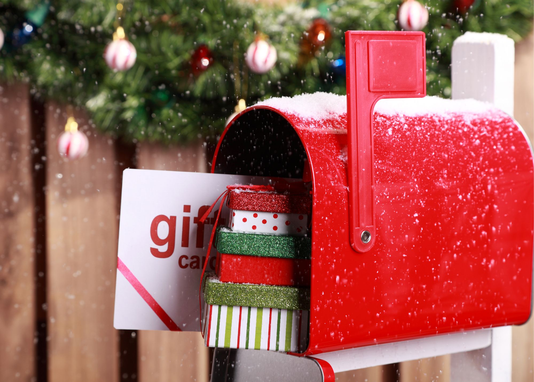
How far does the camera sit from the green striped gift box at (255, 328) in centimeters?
57.0 cm
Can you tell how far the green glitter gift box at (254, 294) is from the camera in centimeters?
56.7 cm
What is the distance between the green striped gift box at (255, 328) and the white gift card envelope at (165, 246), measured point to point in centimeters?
11.7 cm
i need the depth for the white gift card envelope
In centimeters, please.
63.4 cm
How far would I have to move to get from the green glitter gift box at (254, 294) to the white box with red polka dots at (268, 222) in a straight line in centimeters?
5.7 cm
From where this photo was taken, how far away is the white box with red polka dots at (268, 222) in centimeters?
57.7 cm
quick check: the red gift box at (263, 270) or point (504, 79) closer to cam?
the red gift box at (263, 270)
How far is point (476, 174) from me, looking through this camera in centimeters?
61.6 cm
